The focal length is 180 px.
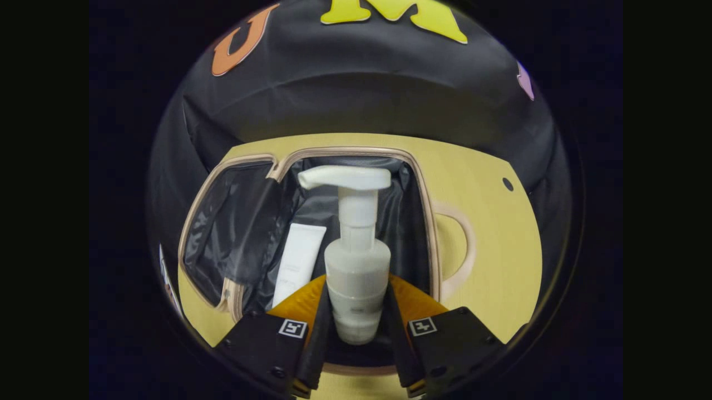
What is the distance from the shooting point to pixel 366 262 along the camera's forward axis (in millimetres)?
93

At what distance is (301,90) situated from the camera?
37.2 cm

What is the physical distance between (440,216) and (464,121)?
34.0 centimetres

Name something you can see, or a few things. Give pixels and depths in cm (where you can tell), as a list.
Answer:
- white tube (297,261)
- suitcase handle (461,250): 24.0 cm
- wooden table (489,222): 27.0 cm
- white pump bottle (357,266): 9.1 cm

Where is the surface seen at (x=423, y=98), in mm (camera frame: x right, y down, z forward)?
(161, -295, 340)

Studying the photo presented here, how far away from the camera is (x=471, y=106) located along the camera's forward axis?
0.323 meters

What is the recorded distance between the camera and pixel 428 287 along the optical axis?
15.3cm

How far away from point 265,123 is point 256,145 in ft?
0.331

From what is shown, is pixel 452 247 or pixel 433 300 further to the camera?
pixel 452 247

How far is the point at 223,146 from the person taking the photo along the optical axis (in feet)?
1.905

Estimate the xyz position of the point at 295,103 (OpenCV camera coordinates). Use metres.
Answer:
(-0.189, -0.333, 0.410)

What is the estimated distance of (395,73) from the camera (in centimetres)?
29.2

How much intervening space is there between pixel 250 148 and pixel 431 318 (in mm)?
642

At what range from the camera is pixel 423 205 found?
21.7 cm

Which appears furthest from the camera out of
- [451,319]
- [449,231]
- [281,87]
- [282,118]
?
[282,118]

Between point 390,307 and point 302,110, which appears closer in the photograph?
point 390,307

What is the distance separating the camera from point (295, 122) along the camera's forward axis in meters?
0.473

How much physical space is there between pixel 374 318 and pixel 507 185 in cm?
47.9
